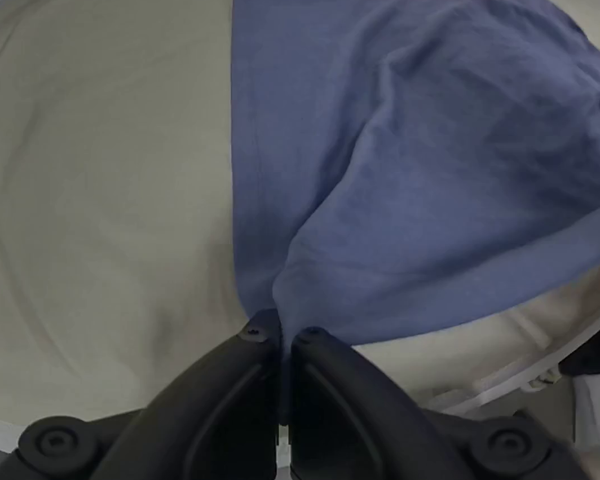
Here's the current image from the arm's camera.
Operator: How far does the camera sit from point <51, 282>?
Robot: 17.3 centimeters
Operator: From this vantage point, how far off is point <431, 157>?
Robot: 22.0 centimeters
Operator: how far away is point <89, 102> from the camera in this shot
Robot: 24.8 centimeters
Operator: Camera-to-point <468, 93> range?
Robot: 25.7 centimeters
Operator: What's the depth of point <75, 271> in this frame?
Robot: 17.8 centimeters
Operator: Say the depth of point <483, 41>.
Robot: 31.7 centimeters
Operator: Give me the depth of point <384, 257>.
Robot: 18.8 centimeters
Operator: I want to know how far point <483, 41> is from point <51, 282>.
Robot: 51.9 centimeters
